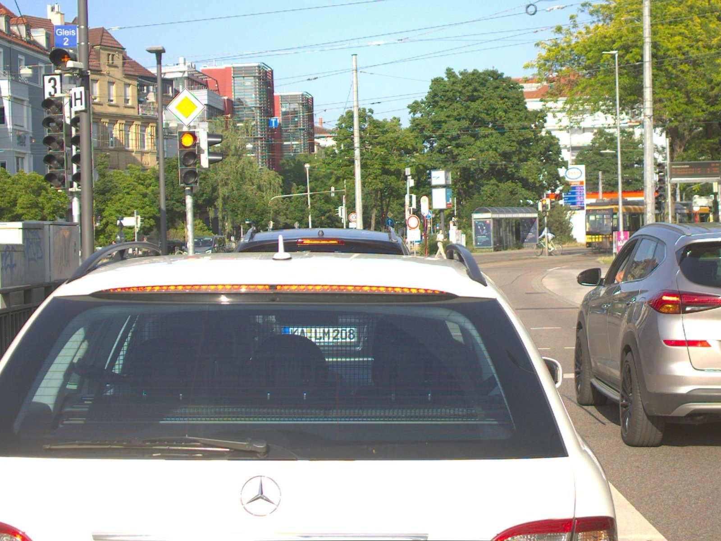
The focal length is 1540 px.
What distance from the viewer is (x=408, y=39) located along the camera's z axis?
58.0 metres

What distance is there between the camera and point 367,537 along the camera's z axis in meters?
3.73

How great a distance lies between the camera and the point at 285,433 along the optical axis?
3.50 metres

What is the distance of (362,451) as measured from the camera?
3345mm

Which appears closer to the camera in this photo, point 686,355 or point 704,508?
point 704,508

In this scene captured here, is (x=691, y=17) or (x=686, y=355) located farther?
(x=691, y=17)

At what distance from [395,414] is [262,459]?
37 centimetres

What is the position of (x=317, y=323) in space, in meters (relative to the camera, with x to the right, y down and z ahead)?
(-0.10, 0.12, 3.63)

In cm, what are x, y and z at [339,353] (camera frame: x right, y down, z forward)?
(-5, 19, 349)

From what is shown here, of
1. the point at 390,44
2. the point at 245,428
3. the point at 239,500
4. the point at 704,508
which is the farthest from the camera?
the point at 390,44

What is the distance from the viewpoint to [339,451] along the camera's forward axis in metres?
3.29

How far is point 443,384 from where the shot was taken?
357 centimetres

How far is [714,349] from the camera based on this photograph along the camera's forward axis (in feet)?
34.2

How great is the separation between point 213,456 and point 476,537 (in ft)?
1.95

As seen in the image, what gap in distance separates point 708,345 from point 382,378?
7.70 meters

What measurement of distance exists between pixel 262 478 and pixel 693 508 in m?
6.08

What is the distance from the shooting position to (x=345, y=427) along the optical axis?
3.51m

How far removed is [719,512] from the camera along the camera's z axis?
8.83 meters

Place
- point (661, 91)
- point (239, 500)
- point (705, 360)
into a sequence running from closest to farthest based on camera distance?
point (239, 500), point (705, 360), point (661, 91)

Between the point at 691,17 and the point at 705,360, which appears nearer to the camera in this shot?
the point at 705,360

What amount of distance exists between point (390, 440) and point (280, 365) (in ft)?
1.32

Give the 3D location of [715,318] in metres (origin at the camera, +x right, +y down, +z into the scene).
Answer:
(2.40, 0.32, 10.38)

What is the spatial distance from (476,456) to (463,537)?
0.18 metres
